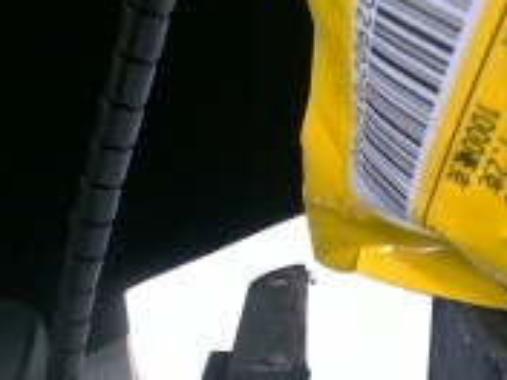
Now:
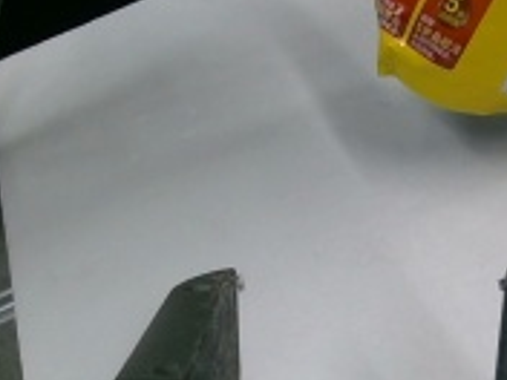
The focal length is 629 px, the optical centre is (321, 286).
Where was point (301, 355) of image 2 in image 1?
out of view
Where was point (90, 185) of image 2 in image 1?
out of view
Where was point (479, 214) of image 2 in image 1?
out of view
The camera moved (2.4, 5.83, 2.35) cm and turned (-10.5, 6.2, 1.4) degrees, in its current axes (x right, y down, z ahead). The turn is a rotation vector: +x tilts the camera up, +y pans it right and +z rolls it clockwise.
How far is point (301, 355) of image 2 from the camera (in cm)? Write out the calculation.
Match in image 1: out of view, so can't triangulate
Depth ≈ 18.4 cm
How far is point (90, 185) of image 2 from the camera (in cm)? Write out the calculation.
Match in image 1: out of view, so can't triangulate
Depth ≈ 26.2 cm
